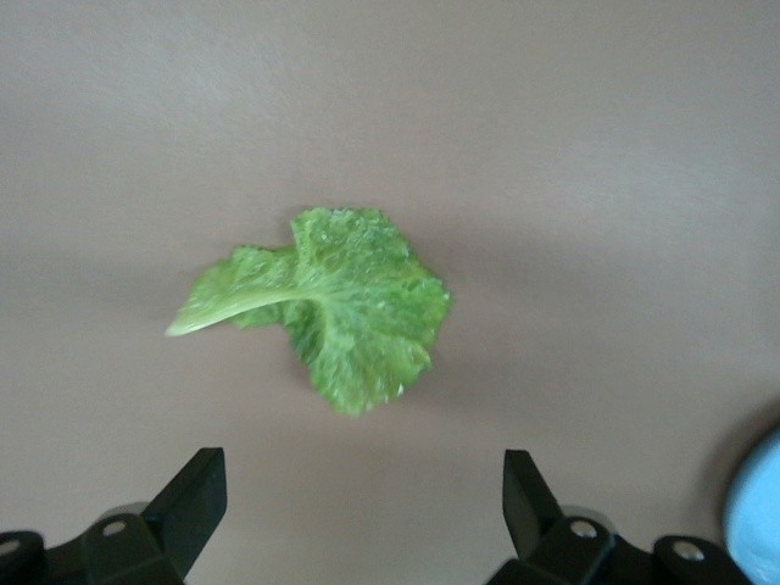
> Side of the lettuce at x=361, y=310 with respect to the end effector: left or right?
left
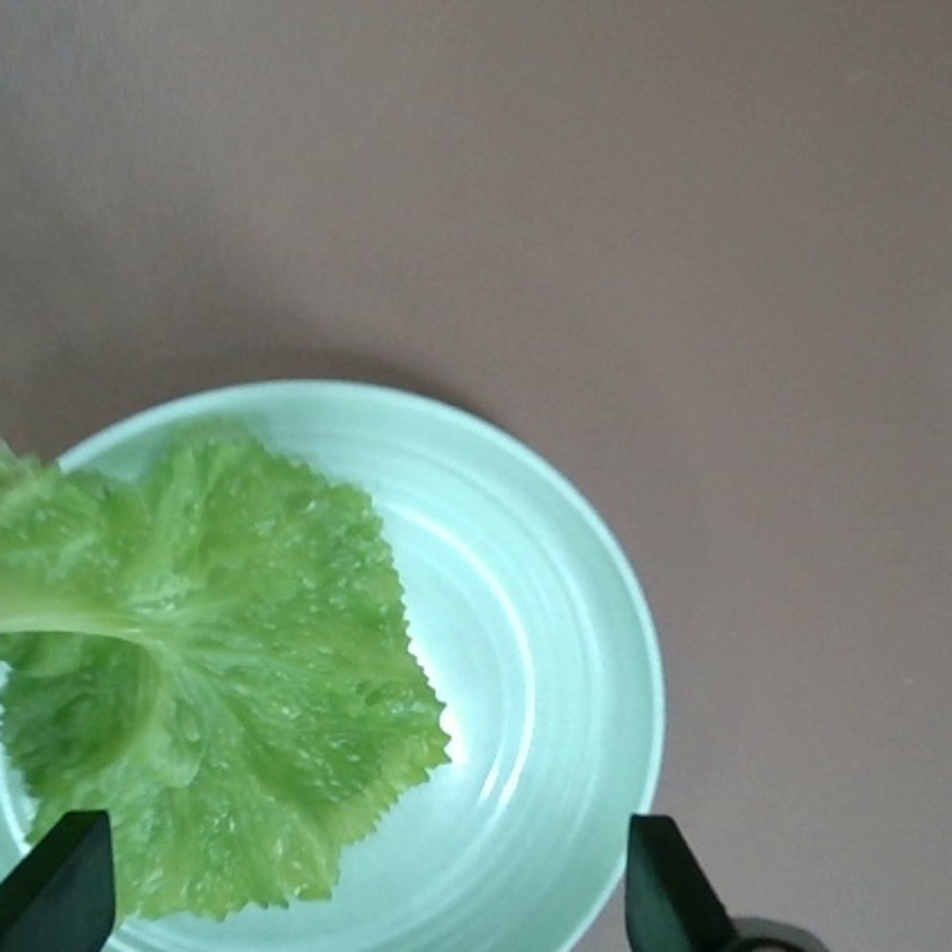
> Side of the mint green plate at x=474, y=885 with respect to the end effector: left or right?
right
